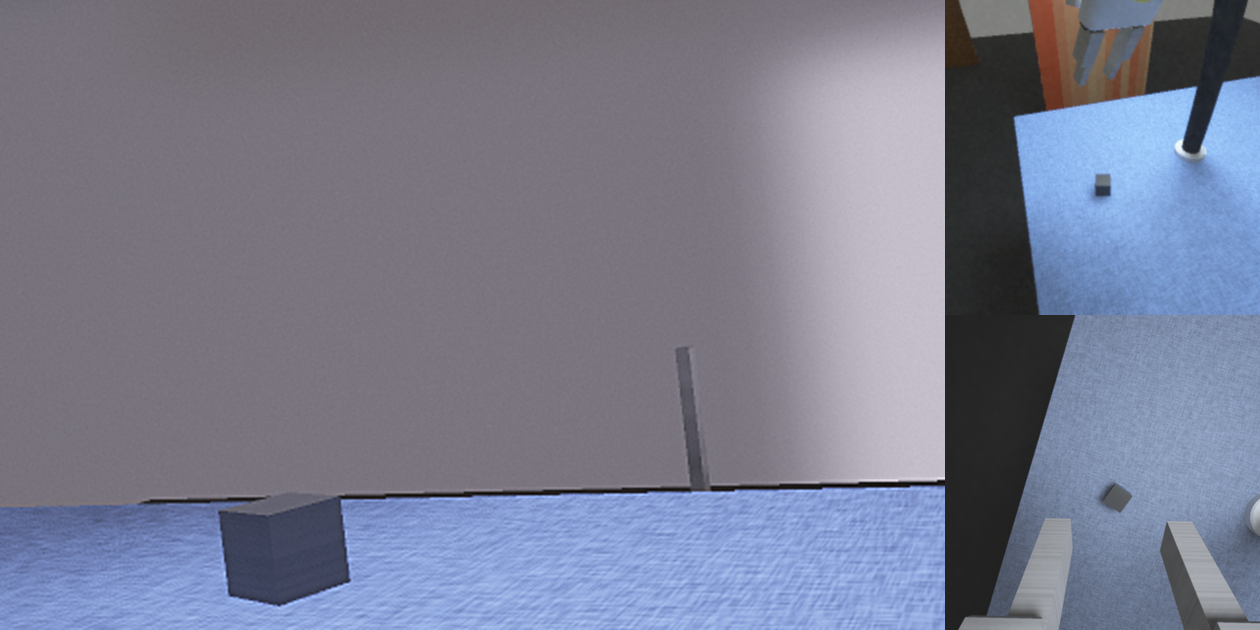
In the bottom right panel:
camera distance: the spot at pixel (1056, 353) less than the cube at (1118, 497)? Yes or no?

No.

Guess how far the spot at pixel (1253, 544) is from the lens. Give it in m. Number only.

0.391

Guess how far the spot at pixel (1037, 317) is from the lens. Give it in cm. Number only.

126.1

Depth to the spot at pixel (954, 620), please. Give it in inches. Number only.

55.5

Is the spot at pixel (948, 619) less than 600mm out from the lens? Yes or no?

No.

